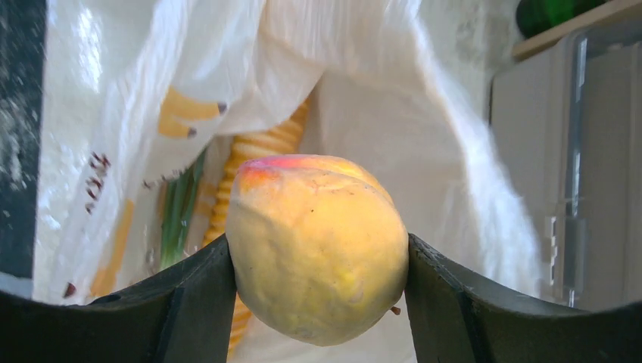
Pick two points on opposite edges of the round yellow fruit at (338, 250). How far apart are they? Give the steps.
Real span ≈ 6.5 cm
Endpoints: (230, 250), (407, 250)
Span in the image = 407 - 230 = 177 px
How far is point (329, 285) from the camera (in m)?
0.110
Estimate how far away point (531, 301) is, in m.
0.074
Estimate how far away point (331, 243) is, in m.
0.109
